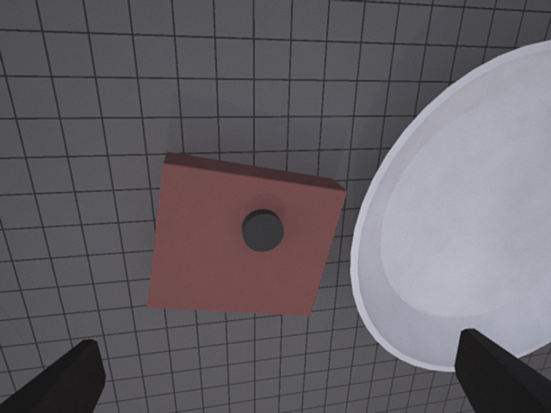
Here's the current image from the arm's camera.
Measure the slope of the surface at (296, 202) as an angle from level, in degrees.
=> 0
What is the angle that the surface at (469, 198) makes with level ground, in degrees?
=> 0
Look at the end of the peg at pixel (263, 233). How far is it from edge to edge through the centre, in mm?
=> 19
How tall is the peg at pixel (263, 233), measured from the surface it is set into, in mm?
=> 6
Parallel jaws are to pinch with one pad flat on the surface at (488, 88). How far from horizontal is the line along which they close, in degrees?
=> 53
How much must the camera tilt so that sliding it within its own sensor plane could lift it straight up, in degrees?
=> 65
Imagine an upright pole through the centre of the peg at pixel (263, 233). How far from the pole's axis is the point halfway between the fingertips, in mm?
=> 11
